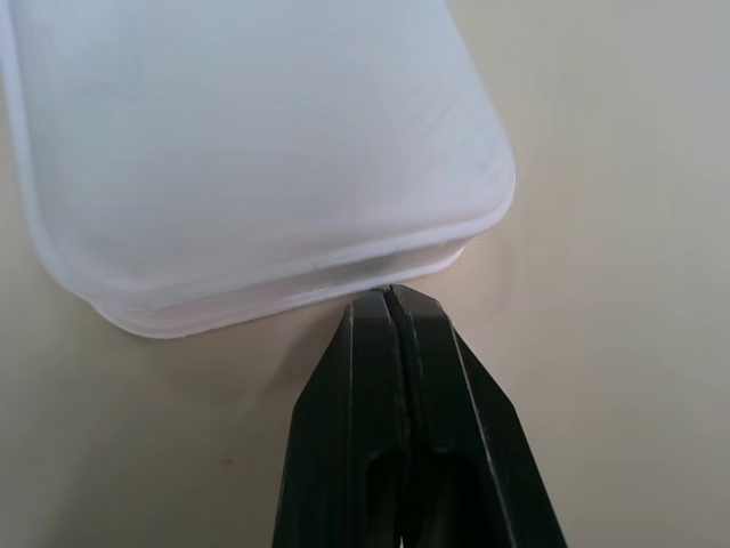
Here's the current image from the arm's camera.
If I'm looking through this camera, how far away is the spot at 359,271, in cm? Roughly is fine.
About 9 cm
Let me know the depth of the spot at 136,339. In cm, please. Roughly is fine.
About 9 cm
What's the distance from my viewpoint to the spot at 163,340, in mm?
About 92 mm
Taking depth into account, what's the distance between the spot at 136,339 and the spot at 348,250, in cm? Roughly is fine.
About 5 cm
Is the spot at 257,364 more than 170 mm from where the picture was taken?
No
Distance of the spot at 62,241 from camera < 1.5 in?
No
